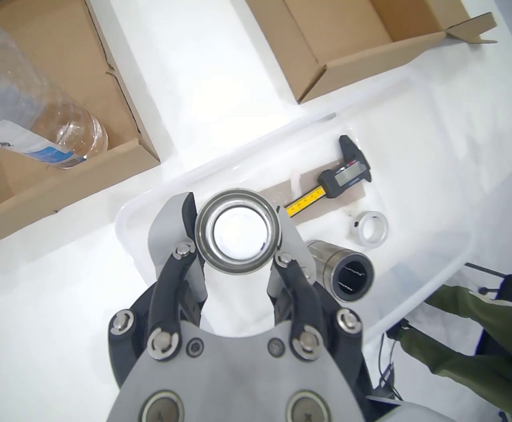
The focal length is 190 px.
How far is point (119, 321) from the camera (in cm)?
7.1
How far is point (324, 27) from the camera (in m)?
0.252
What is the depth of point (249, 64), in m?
0.238
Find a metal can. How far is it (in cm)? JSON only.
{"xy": [237, 224], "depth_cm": 10.3}
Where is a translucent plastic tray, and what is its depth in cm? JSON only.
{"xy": [393, 120], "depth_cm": 27.2}
